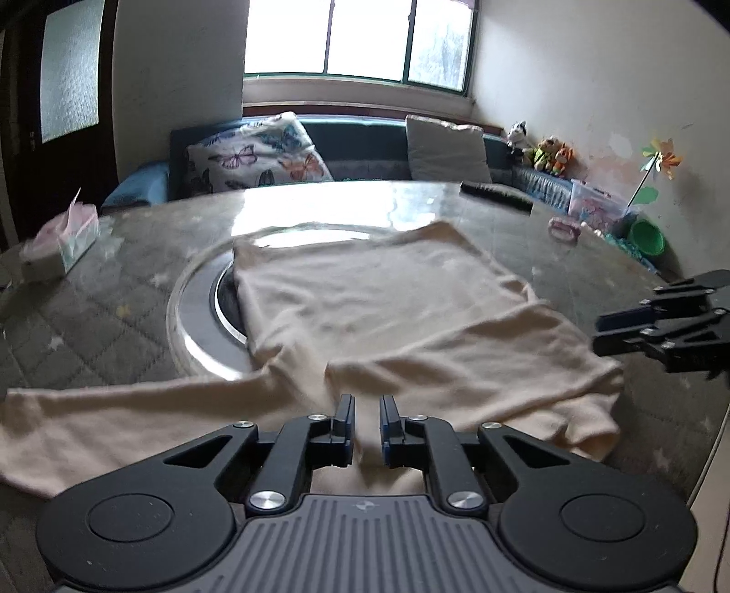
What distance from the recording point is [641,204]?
143.1 centimetres

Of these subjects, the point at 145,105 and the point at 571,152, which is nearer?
the point at 145,105

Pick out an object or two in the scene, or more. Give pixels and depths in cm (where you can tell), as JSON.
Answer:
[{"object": "dark remote", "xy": [497, 195], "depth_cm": 66.5}, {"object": "tissue box", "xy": [63, 241]}, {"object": "pink ring", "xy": [563, 227]}]

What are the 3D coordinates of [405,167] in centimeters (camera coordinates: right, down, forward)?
(24.7, -97.9, 201.9)

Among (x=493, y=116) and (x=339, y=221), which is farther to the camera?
(x=493, y=116)

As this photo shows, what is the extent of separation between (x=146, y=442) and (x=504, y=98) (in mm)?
3230

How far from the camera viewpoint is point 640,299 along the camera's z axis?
0.39 meters

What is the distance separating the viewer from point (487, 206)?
2.023 feet

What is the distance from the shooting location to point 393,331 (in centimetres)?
27.6

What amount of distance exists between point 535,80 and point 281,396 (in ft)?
9.80

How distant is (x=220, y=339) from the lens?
0.26m

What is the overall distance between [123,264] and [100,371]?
0.610ft

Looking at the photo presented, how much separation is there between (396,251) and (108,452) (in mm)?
351

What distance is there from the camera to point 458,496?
0.06 m

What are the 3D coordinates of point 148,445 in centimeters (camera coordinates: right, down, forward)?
(-13.0, 7.5, 16.1)

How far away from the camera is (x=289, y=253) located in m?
0.37

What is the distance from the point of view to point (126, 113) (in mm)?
1272

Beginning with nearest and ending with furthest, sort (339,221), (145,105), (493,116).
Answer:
(339,221) < (145,105) < (493,116)
